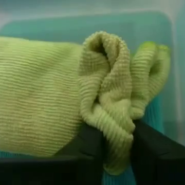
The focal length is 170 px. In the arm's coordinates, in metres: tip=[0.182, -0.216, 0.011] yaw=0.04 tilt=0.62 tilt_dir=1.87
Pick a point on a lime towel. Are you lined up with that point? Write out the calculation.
Lime towel: pixel (115, 98)
Spot straight below the gripper: (117, 120)
Gap right in the picture: about 0.000 m
Gap up in the picture: about 0.010 m
Picture right, in the arm's axes = (cos(yaw), sin(yaw)) = (cos(0.04), sin(0.04)) = (0.999, 0.040)
Picture up, in the arm's axes = (-sin(yaw), cos(yaw)) = (-0.040, 0.999)
Move = gap right * picture right + gap up * picture up = 0.000 * (0.999, 0.040) + 0.010 * (-0.040, 0.999) = (0.000, 0.010) m
Goal = tip + move = (0.182, -0.216) + (0.000, 0.010) = (0.182, -0.206) m
Length of the move = sqrt(0.000^2 + 0.010^2) = 0.010 m
Lined up (within 0.02 m)? 0.010 < 0.02, so yes
